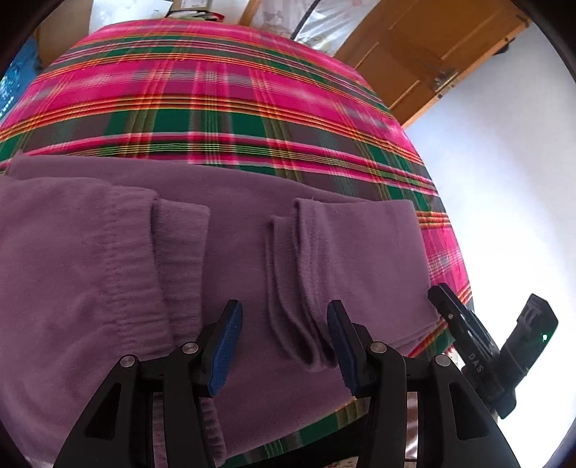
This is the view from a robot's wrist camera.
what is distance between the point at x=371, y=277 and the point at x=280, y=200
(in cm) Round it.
9cm
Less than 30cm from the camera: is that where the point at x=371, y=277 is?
yes
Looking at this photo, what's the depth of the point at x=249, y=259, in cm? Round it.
14cm
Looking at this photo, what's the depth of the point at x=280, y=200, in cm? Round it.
15cm
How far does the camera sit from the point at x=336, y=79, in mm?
374mm
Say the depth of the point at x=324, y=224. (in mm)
147mm
